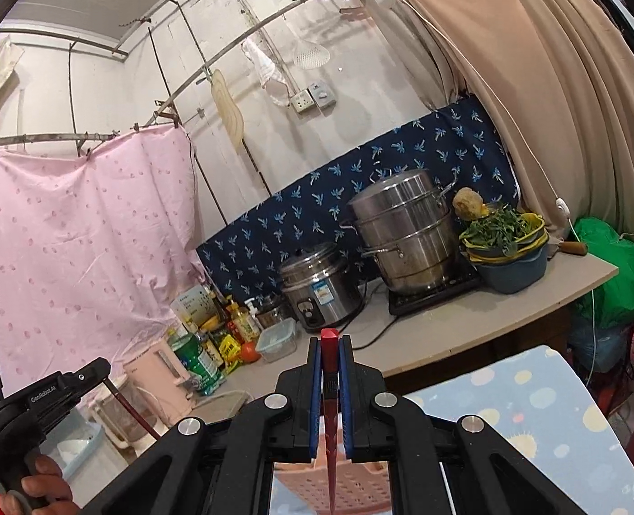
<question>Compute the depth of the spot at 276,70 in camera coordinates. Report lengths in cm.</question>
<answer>86.0 cm</answer>
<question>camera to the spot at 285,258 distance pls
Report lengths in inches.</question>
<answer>47.9 in</answer>
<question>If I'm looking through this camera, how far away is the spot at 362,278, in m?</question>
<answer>1.173 m</answer>
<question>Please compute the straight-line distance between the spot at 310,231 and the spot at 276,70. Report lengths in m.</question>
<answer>0.665 m</answer>
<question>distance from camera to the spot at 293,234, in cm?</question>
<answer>117.0 cm</answer>
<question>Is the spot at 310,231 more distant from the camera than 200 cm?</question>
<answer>no</answer>
